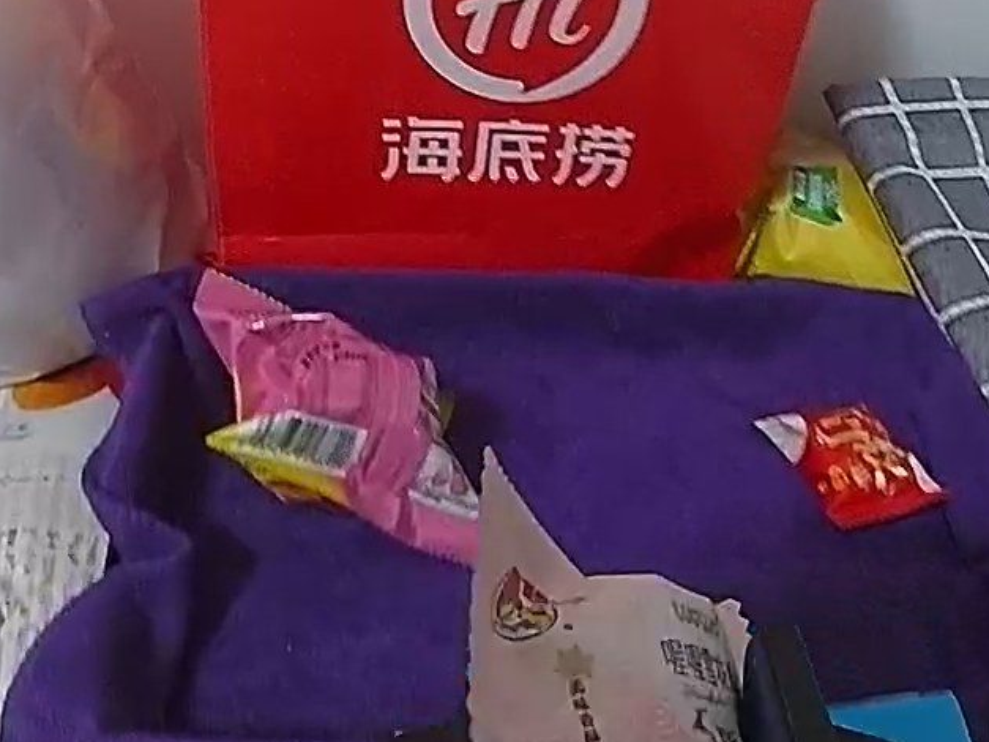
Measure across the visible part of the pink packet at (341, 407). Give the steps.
True size ~ 5.4 cm
Edge pixels: (305, 500), (368, 339)
Size in the image = sqrt((368 - 305)**2 + (500 - 339)**2) = 173 px
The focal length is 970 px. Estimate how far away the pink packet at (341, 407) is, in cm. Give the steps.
Distance from the camera = focal length * true size / size in the image = 970 * 5.4 / 173 = 30.3 cm
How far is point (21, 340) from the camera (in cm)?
32.1
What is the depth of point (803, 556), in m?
0.357
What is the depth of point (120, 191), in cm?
32.8
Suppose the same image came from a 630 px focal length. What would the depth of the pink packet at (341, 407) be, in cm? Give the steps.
Distance from the camera = focal length * true size / size in the image = 630 * 5.4 / 173 = 19.7 cm
